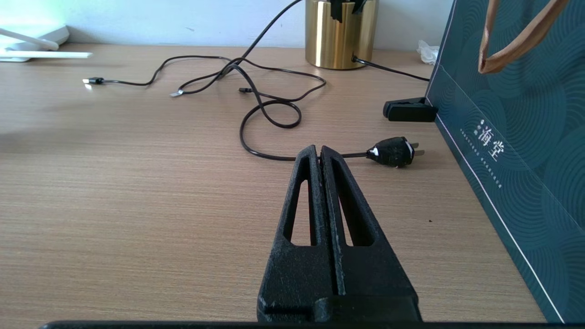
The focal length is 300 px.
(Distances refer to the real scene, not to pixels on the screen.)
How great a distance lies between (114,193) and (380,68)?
0.413 m

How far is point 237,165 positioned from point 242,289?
0.442 feet

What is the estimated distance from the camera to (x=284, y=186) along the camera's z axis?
0.277 m

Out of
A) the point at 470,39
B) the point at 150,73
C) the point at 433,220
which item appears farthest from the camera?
the point at 150,73

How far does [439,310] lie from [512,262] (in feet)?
0.257

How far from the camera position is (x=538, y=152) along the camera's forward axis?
20.1cm

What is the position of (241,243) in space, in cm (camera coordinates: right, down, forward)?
(-4.0, 6.0, 22.9)

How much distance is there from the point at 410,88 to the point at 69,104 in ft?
1.607

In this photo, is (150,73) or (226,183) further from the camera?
(150,73)

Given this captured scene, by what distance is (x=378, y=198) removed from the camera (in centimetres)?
27.0

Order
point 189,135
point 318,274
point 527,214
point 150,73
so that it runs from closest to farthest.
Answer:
point 318,274
point 527,214
point 189,135
point 150,73

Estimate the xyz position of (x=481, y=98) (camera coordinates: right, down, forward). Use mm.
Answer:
(177, -63, 273)

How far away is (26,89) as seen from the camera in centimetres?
43.9

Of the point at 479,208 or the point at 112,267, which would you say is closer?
the point at 112,267

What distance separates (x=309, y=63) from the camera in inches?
20.31

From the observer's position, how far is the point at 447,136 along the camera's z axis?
0.336 m

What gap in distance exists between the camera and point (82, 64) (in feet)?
1.682

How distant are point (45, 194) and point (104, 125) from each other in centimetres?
12.0

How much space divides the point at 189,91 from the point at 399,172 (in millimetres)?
314

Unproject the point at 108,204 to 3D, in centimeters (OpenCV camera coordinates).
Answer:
(-16.5, 3.5, 26.1)

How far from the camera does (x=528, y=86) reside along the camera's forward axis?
0.212 meters

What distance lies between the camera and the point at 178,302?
0.632ft

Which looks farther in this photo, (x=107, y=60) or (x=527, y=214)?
(x=107, y=60)
